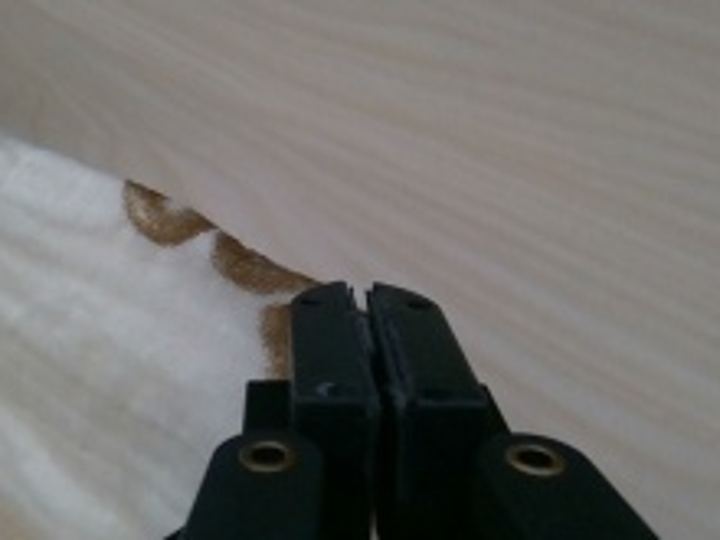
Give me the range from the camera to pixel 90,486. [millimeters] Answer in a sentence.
Looking through the camera, pixel 90,486 is about 135 mm away.
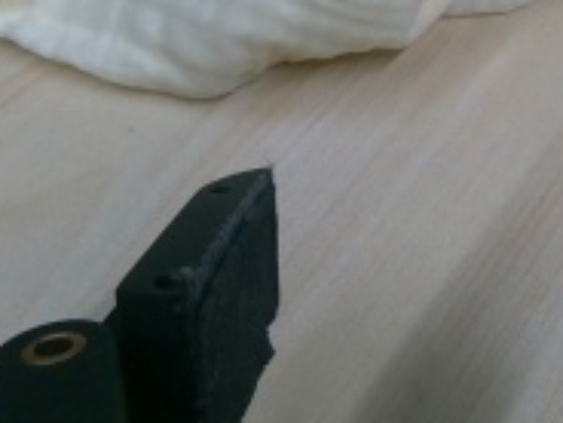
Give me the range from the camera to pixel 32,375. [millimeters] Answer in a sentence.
Looking through the camera, pixel 32,375 is about 68 mm away.
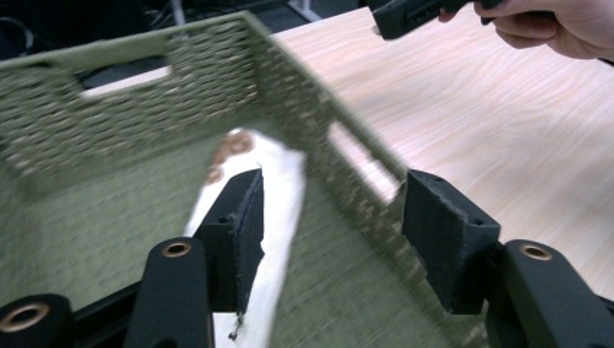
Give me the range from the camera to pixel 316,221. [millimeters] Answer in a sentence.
Looking through the camera, pixel 316,221 is about 301 mm away.
